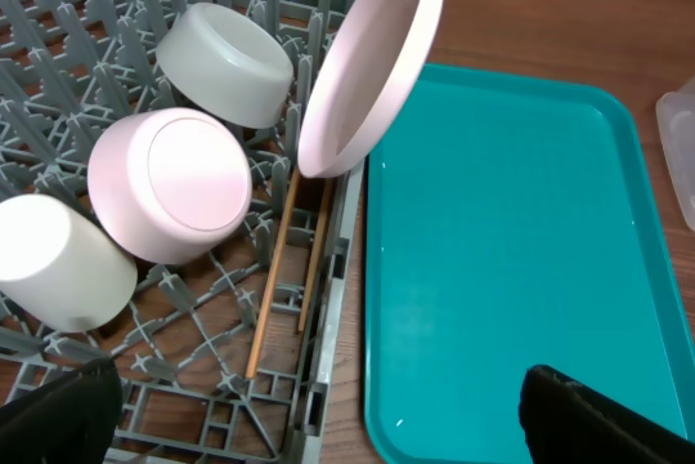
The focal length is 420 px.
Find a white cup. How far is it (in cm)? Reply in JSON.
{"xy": [49, 262], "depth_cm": 23.9}
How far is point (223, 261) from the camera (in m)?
0.369
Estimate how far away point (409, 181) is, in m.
0.428
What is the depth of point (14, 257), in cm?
23.6
